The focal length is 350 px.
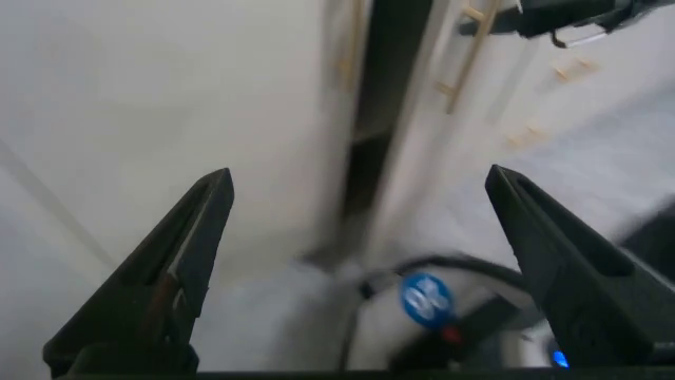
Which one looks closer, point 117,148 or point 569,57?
point 117,148

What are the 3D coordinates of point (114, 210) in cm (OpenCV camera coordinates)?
(-26.2, 1.8, 39.5)

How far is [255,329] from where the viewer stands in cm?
74.8

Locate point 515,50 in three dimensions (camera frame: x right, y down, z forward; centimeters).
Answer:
(31.4, -25.7, 60.0)

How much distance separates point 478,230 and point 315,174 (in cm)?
63.7

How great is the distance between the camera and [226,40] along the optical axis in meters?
0.319

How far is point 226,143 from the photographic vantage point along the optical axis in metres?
0.411

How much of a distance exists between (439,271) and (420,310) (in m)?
0.099

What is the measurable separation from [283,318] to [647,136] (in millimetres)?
1616

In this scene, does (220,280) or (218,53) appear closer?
(218,53)

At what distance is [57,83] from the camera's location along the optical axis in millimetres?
269

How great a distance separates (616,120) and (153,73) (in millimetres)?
1728

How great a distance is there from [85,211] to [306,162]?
0.933 feet

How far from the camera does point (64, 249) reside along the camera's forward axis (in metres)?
0.401

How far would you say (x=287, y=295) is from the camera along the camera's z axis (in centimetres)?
80.5

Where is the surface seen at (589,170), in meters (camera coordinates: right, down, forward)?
(0.901, -0.088, 1.214)

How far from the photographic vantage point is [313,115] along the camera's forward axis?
1.499 feet

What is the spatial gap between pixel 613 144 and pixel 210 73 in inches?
61.17

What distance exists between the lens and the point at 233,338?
0.730 meters

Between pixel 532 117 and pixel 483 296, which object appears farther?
pixel 532 117

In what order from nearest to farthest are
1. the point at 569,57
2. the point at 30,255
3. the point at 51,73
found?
1. the point at 51,73
2. the point at 30,255
3. the point at 569,57

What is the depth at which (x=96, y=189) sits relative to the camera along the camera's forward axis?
0.361 m

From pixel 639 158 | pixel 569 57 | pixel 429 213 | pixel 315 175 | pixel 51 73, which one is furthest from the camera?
pixel 639 158
